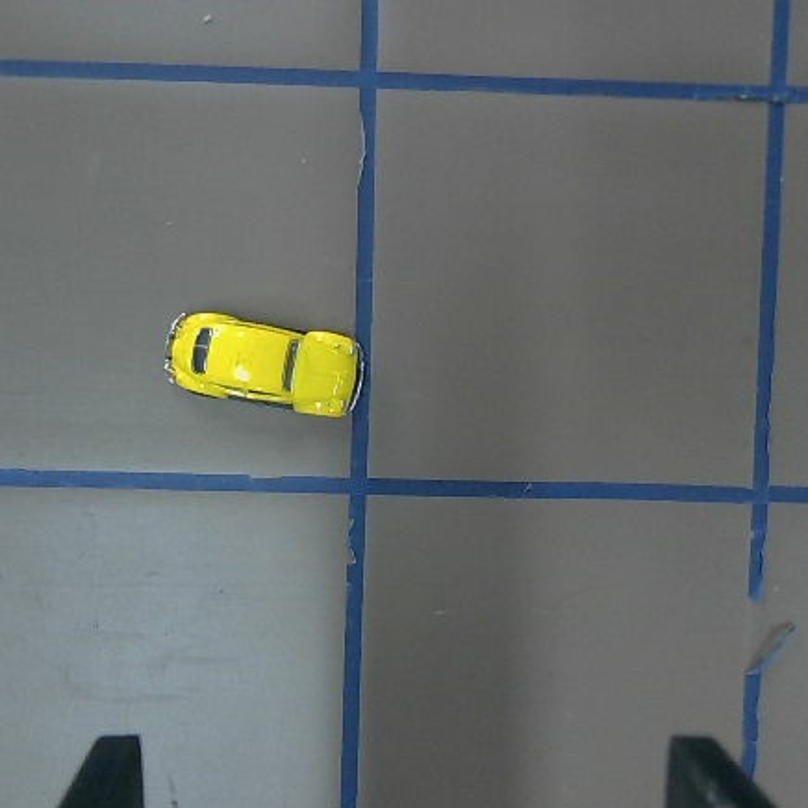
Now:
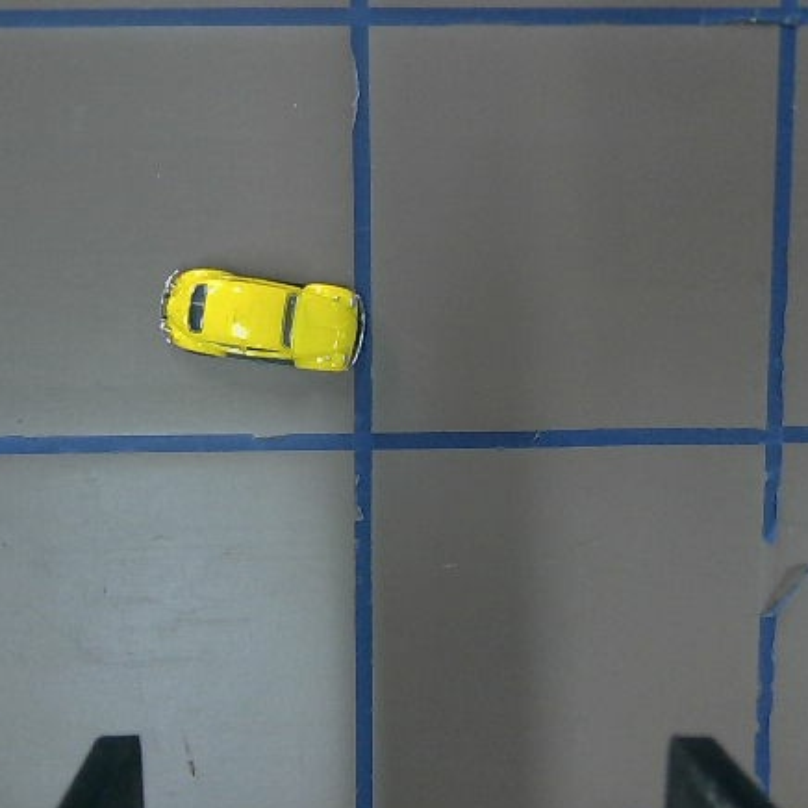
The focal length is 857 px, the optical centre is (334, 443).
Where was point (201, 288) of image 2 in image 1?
[206, 331]
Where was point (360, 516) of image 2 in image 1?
[352, 559]
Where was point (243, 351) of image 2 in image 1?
[244, 393]
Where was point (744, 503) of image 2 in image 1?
[730, 560]
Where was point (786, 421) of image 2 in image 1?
[772, 481]
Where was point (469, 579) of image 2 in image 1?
[458, 626]
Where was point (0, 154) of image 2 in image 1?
[17, 196]
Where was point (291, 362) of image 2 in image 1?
[291, 406]
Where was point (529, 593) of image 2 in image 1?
[517, 643]
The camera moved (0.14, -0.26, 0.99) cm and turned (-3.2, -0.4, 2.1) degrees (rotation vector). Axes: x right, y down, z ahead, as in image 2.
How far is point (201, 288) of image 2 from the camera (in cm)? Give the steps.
In image 1: (206, 331)
Lens distortion: small
With the camera's turn undone = (206, 331) rotated by (3.2, 0.4, -2.1) degrees = (206, 287)
Parallax in x = 206 - 201 = 5 px, too small to triangulate
Estimated depth: about 46.6 cm
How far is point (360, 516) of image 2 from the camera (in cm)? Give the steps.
In image 1: (352, 559)
Lens distortion: small
With the camera's turn undone = (352, 559) rotated by (3.2, 0.4, -2.1) degrees = (361, 510)
Parallax in y = 510 - 516 = -6 px, too small to triangulate
Estimated depth: about 50.3 cm
